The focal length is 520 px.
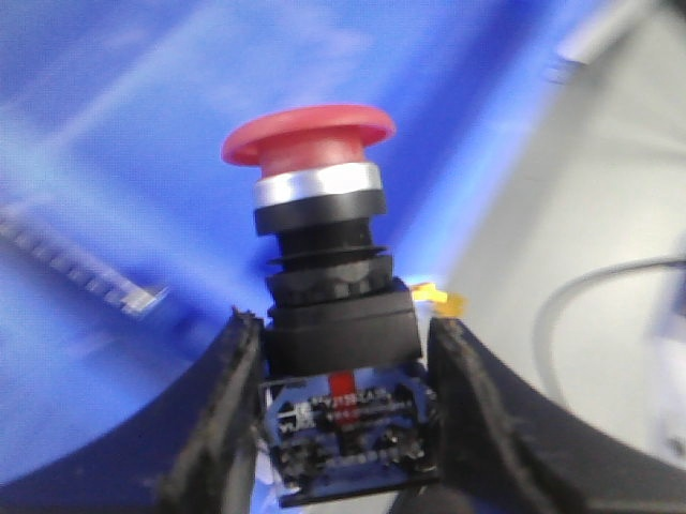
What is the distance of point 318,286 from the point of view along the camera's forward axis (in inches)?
4.17

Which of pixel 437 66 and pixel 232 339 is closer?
pixel 232 339

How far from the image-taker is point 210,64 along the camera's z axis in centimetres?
44.0

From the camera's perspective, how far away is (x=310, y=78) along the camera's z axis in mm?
455

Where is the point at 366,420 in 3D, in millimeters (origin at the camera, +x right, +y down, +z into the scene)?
(4, 38, 106)

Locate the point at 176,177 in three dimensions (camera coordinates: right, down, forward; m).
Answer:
(-0.126, -0.042, 0.396)

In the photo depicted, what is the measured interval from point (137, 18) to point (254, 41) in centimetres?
9.6

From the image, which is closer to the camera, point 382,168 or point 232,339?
point 232,339

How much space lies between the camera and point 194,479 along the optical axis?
6.6cm

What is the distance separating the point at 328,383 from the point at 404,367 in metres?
0.016

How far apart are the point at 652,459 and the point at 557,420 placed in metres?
0.012

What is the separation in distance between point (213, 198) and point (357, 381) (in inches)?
12.30

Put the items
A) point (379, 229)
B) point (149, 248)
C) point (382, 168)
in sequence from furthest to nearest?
1. point (382, 168)
2. point (379, 229)
3. point (149, 248)

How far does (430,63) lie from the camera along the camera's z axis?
1.585 ft

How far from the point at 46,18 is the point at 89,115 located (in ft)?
0.229

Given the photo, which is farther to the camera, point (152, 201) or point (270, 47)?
point (270, 47)

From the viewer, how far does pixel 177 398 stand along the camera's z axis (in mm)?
79

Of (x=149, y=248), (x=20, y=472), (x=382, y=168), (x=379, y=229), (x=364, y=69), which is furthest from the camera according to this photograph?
(x=364, y=69)

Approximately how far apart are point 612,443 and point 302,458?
0.196 ft

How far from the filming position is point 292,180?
4.21 inches

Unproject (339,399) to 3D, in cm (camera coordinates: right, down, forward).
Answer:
(-0.1, 3.3, 10.6)

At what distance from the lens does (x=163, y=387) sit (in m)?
0.247

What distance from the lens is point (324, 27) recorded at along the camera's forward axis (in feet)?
1.570
